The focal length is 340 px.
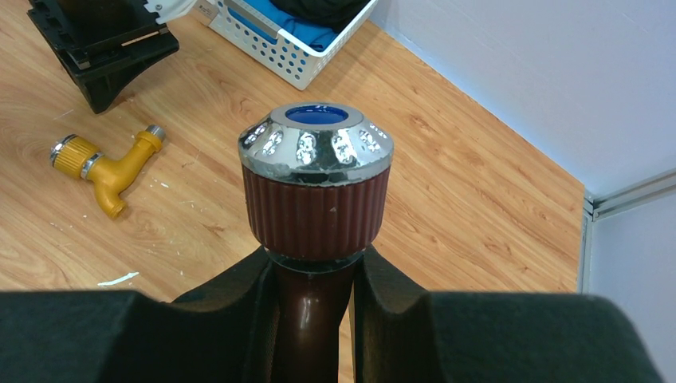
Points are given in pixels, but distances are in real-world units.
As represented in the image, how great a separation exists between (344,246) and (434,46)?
66.0 cm

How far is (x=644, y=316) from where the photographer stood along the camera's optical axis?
515 millimetres

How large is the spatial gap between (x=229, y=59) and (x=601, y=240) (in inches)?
29.58

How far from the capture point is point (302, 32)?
0.52 metres

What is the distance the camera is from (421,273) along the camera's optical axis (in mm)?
455

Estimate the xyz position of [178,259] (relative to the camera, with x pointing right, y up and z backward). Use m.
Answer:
(-0.162, -0.072, -0.352)

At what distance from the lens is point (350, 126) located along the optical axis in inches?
3.23

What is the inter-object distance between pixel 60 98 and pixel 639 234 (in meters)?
0.90

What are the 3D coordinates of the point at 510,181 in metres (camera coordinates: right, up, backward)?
(0.312, 0.014, -0.607)

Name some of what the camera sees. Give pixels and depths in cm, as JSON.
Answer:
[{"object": "dark reddish-brown faucet", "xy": [316, 187], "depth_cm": 7.5}]

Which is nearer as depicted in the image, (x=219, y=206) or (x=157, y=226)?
(x=157, y=226)

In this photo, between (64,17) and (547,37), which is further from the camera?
(547,37)

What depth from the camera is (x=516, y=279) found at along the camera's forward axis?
514 mm

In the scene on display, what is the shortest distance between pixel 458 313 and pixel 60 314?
0.04 metres

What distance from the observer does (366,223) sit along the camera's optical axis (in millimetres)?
86

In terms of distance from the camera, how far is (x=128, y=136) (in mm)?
387

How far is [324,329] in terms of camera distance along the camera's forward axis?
0.10 meters

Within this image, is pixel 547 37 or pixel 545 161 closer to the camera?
pixel 547 37
